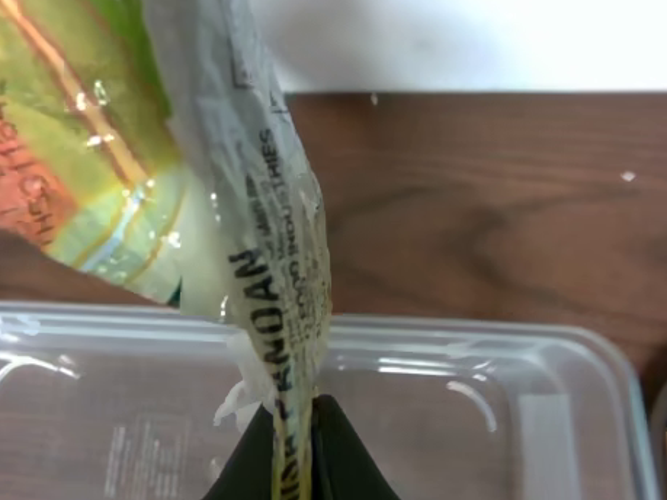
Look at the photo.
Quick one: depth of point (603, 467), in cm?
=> 23.6
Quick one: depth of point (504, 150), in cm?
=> 29.2
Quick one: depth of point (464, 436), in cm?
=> 24.3
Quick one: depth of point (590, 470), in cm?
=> 23.7
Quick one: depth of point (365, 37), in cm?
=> 25.7
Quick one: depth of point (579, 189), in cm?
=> 28.2
